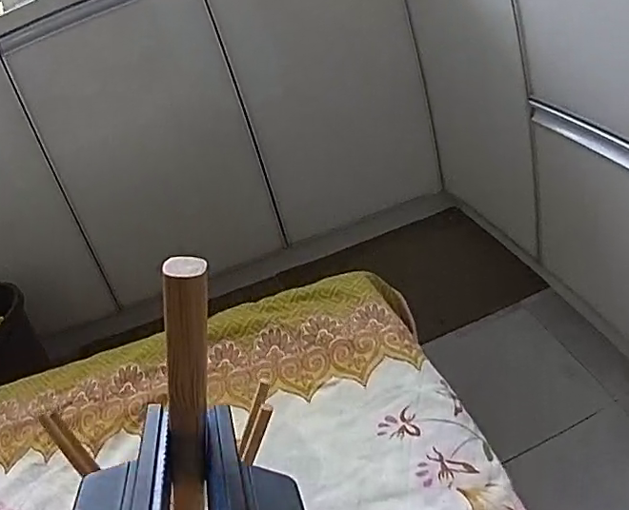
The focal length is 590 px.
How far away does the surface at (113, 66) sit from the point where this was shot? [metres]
1.042 metres
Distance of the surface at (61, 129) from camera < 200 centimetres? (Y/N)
Y
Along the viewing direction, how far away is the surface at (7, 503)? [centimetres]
54.1 centimetres
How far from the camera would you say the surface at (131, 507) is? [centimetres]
8.2 centimetres
